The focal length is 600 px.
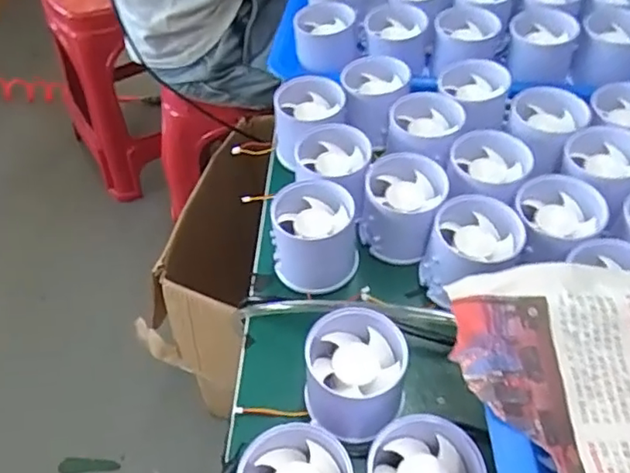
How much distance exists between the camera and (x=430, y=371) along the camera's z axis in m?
0.350

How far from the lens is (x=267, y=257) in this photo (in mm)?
402

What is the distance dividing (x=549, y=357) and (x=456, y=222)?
0.133 meters

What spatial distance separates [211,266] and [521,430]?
2.588ft

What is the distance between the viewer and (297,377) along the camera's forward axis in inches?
13.66

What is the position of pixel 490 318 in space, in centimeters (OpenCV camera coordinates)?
(7.5, 3.5, 25.7)

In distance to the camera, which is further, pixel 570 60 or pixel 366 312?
pixel 570 60

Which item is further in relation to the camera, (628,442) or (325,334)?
(325,334)

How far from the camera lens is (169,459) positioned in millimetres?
1019

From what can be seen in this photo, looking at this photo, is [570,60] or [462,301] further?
[570,60]

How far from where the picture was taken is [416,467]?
10.90 inches

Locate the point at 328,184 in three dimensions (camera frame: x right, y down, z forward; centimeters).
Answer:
(0.9, -3.3, 38.1)

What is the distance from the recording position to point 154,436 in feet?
3.462

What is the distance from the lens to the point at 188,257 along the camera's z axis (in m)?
0.972

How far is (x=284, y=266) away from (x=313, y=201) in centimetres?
4.7

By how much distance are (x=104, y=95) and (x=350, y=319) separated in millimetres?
1213

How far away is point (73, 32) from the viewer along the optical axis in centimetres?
125.2

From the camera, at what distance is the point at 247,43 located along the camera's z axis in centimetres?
89.8

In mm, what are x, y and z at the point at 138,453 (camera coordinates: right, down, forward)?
(-311, 382, 1057)

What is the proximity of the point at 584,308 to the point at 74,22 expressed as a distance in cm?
124.9

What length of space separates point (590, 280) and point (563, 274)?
0.038ft

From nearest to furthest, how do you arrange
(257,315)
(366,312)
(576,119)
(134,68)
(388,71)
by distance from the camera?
(366,312)
(257,315)
(576,119)
(388,71)
(134,68)

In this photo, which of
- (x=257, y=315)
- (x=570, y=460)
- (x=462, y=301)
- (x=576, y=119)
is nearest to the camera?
(x=570, y=460)
